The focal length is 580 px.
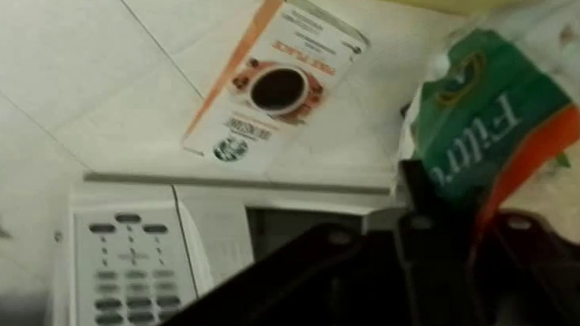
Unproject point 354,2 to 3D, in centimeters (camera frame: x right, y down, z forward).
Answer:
(5.2, -12.9, 46.0)

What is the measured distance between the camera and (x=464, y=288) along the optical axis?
98mm

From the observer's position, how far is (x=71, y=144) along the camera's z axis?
462 millimetres

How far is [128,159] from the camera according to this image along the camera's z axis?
1.600ft

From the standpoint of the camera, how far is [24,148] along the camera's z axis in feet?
1.49

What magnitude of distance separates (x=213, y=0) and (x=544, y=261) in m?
0.36

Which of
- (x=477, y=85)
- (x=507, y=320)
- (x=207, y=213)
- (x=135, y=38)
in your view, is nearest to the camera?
(x=507, y=320)

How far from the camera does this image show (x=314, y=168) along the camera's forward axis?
1.834 feet

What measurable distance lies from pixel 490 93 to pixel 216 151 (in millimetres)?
393

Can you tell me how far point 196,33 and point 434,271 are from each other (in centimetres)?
36.5

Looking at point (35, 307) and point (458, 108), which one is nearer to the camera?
point (458, 108)

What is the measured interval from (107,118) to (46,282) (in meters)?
0.19

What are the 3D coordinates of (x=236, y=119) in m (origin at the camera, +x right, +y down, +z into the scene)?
(-0.045, -0.037, 0.496)

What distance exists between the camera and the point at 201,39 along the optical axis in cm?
44.0

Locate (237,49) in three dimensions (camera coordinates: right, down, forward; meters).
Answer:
(-0.041, -0.089, 0.453)

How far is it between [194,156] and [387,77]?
0.18m

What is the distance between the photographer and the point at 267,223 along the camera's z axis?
0.57 metres

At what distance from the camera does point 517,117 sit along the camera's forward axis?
0.12m

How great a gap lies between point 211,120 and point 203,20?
0.09 metres

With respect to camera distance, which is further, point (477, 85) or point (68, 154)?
point (68, 154)

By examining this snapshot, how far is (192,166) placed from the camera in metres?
0.51

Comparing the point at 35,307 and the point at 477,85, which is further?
the point at 35,307

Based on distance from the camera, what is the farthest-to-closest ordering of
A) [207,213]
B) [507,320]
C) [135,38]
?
1. [207,213]
2. [135,38]
3. [507,320]
